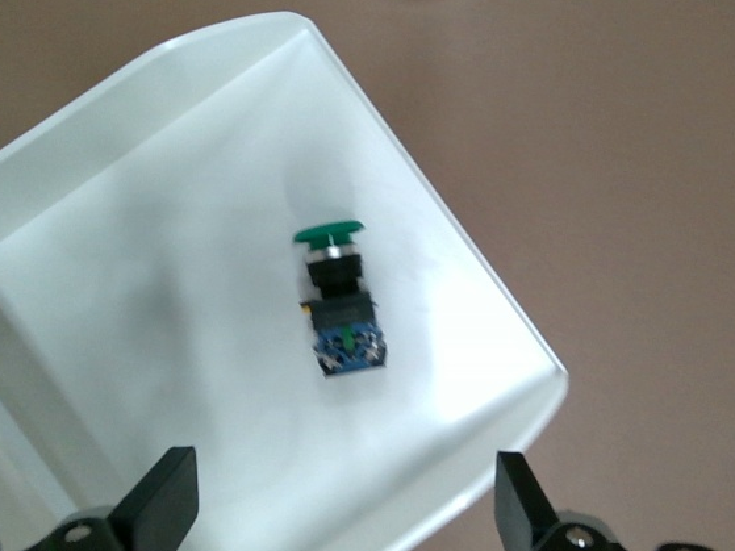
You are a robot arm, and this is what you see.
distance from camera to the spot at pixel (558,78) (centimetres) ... 34.4
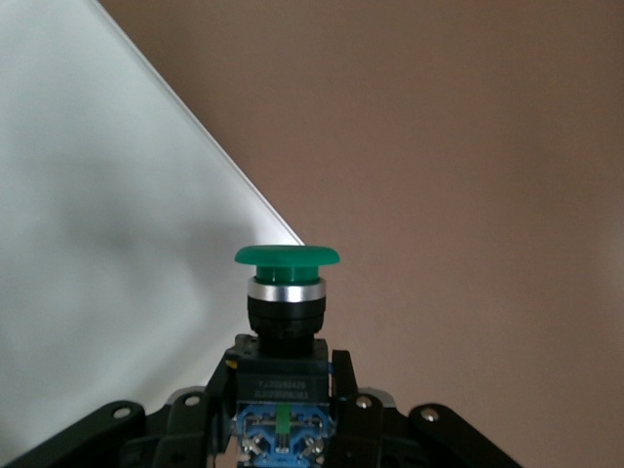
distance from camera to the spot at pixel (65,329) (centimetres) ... 24.5
